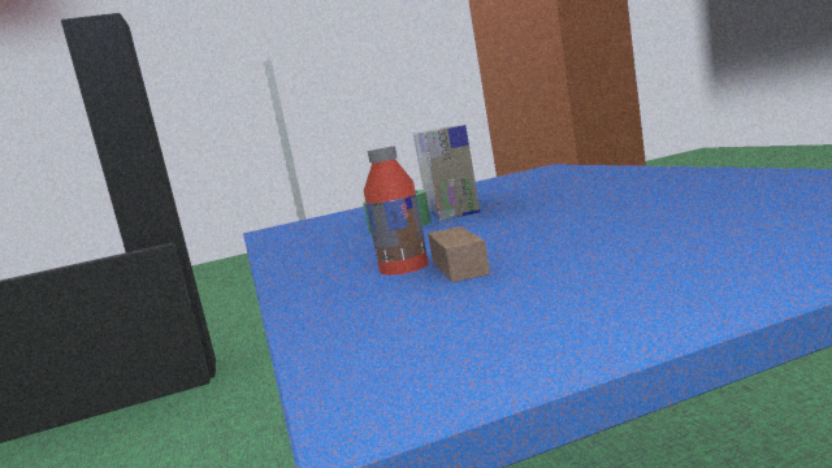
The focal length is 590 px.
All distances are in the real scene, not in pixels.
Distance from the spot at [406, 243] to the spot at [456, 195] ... 30.2 centimeters
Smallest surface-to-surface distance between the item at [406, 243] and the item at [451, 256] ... 0.5 centimeters
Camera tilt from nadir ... 80 deg
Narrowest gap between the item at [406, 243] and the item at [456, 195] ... 24.1 centimeters
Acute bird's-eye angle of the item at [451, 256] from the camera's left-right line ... 80 deg
